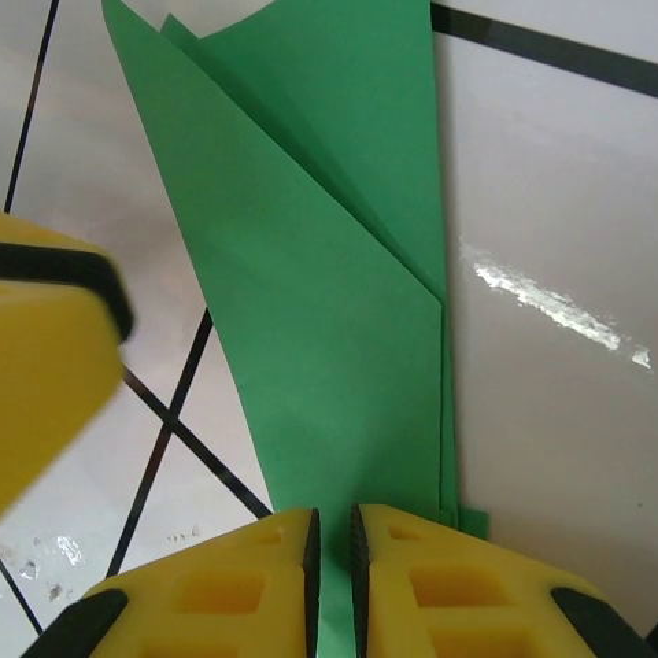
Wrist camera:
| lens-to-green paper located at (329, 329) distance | 100 mm |
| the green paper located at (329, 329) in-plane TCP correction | left by 1 mm, up by 29 mm |
